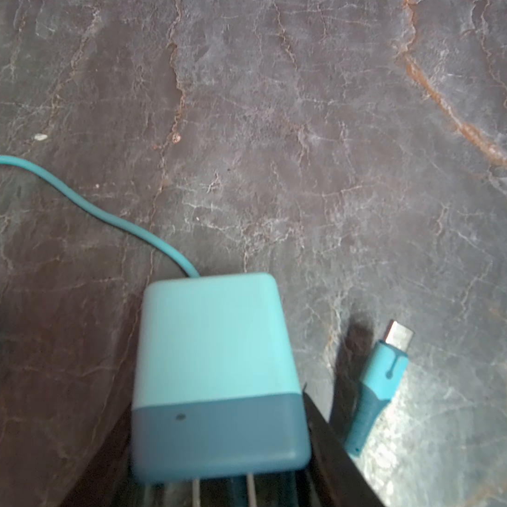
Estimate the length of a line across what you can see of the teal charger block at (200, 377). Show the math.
Actual span ~ 3.9 cm
Endpoints: (135, 384), (296, 369)
Span in pixels = sqrt((296 - 135)**2 + (384 - 369)**2) = 162 px
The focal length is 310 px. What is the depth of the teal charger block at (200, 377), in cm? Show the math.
Distance from the camera = focal length * actual span / span in pixels = 310 * 3.9 / 162 = 7.5 cm
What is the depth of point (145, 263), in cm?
12.4
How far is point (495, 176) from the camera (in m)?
0.13
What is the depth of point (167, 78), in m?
0.16
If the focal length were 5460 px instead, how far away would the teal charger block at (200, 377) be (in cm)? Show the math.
Distance from the camera = focal length * actual span / span in pixels = 5460 * 3.9 / 162 = 131.4 cm
